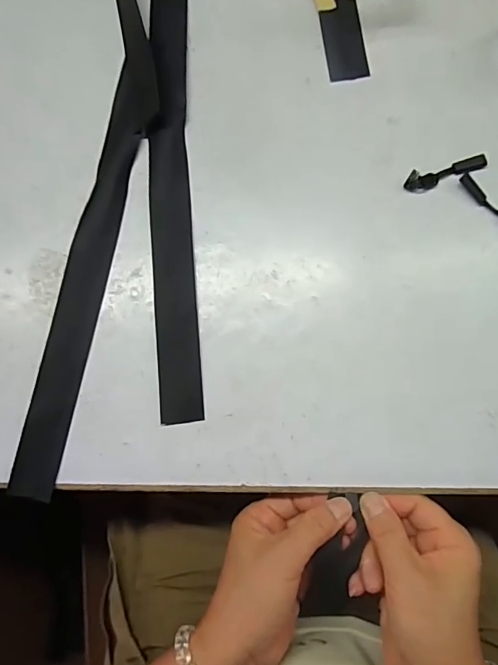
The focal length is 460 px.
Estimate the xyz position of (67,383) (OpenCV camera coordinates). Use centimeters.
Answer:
(-13.0, 3.7, 33.6)

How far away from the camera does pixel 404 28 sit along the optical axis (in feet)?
1.190

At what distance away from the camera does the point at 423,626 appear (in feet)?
0.850

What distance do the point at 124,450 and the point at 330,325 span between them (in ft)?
0.561

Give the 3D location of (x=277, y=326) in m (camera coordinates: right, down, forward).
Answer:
(0.021, -0.004, 0.335)

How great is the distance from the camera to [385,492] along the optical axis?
313 mm

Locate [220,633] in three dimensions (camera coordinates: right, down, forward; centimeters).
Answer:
(-1.7, 18.0, 27.1)

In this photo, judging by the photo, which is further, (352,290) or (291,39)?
(291,39)

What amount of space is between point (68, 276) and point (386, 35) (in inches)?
11.98

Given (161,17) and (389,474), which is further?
(161,17)

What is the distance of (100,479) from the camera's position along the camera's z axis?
32.6cm

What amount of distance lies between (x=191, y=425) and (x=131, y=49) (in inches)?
11.77

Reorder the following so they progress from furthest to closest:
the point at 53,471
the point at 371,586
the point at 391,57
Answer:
the point at 391,57
the point at 53,471
the point at 371,586

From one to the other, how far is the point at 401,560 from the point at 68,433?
0.786 ft

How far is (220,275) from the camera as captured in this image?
34.5cm

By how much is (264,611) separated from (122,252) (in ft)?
0.862

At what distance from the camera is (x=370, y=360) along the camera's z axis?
0.326 metres

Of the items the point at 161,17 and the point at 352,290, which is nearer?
the point at 352,290

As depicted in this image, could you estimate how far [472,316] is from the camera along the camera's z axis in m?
0.329

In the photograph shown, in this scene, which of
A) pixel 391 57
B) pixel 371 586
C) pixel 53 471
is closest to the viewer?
pixel 371 586

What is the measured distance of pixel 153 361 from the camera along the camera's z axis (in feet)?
1.103

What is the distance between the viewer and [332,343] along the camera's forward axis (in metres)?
0.330

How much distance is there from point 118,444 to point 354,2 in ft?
1.242
